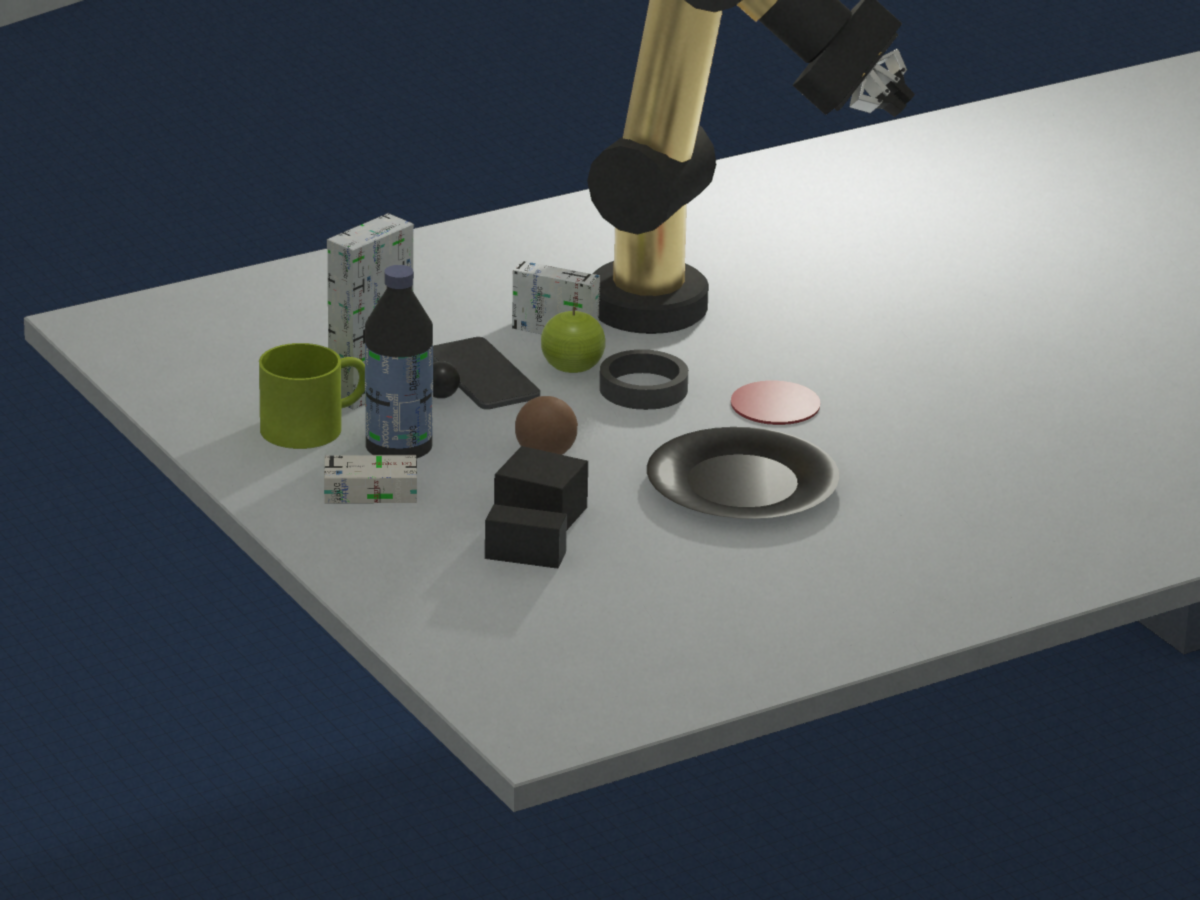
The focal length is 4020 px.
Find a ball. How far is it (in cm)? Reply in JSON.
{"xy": [546, 425], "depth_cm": 413.0}
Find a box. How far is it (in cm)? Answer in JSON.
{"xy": [370, 479], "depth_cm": 406.5}
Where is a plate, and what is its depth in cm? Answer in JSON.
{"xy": [742, 472], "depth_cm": 414.8}
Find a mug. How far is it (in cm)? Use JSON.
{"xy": [303, 394], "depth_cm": 414.9}
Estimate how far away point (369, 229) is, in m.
4.214
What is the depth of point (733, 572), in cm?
397.2
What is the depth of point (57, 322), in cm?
442.5
